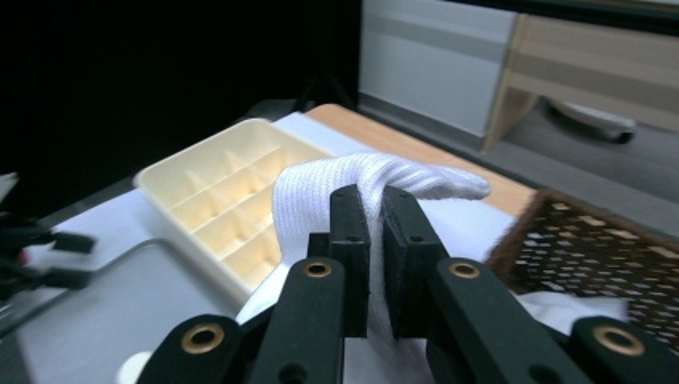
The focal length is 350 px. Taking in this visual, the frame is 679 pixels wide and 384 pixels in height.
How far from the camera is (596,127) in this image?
1.664 m

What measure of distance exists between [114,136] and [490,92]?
1418 millimetres

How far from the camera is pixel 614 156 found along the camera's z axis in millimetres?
1495

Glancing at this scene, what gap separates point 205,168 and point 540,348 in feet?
1.645

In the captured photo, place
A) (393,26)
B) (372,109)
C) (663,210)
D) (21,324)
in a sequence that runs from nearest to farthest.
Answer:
1. (21,324)
2. (663,210)
3. (393,26)
4. (372,109)

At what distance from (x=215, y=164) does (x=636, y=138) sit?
189.8 centimetres

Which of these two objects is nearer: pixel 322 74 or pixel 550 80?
pixel 550 80

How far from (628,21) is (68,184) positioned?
1.629m

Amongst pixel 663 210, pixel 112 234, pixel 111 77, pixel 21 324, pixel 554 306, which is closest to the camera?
pixel 554 306

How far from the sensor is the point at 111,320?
36.4 cm

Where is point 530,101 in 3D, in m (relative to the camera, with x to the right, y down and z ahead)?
(0.961, -0.452, 1.730)

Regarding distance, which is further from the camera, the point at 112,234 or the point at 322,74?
the point at 322,74

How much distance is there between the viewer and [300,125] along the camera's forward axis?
65.6cm

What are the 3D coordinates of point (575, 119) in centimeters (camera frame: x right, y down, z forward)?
(110.6, -33.9, 161.1)

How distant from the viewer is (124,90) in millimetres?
1132

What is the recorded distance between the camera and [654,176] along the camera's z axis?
1.387 m

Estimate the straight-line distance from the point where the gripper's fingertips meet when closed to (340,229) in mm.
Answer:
31

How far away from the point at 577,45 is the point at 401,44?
2.252ft

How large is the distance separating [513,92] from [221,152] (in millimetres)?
1373

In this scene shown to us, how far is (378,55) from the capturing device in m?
1.683

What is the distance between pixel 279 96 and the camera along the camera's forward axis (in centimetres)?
165.7

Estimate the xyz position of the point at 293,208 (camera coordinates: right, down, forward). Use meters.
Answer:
(-0.019, 0.007, 0.147)

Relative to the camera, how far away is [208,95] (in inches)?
53.96

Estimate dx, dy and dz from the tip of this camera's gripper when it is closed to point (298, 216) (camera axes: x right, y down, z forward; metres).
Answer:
(-0.025, 0.004, 0.032)

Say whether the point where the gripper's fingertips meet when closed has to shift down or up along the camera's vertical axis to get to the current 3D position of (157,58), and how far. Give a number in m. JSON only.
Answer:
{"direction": "up", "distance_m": 0.457}

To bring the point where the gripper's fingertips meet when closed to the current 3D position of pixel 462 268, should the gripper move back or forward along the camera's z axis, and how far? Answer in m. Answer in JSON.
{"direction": "back", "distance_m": 0.041}

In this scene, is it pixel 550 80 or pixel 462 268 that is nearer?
pixel 462 268
